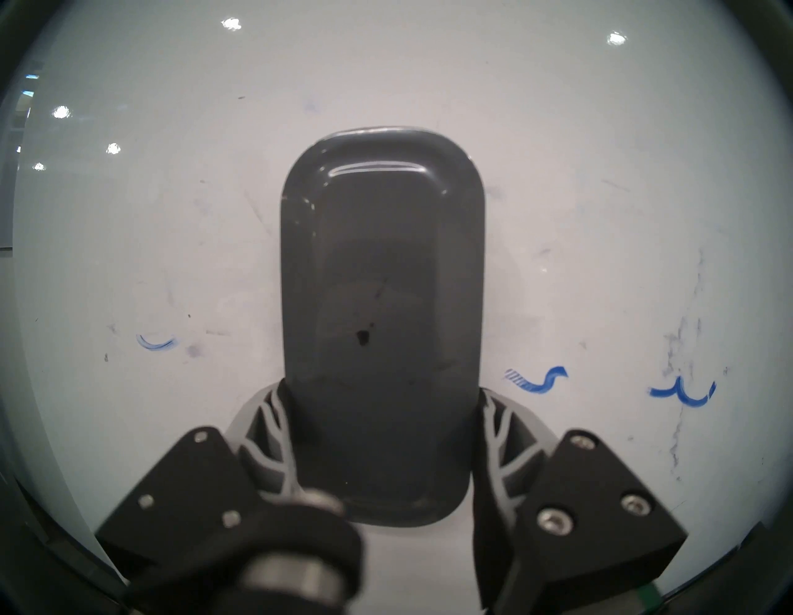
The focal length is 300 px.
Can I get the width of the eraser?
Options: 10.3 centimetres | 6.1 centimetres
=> 6.1 centimetres
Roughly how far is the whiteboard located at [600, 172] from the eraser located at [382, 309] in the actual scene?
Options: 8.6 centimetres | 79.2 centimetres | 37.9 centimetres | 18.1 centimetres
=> 8.6 centimetres
